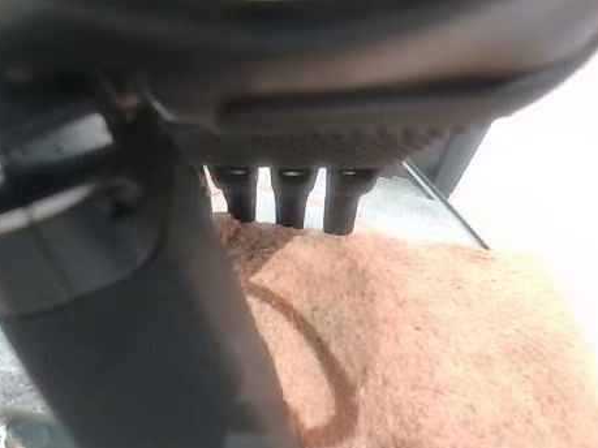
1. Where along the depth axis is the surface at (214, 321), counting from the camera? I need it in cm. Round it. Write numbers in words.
Six centimetres
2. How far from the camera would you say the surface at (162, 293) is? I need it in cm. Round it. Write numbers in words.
Six centimetres
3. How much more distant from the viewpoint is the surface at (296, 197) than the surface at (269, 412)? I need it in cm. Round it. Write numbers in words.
Nine centimetres
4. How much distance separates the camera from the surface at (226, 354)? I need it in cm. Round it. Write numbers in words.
Seven centimetres
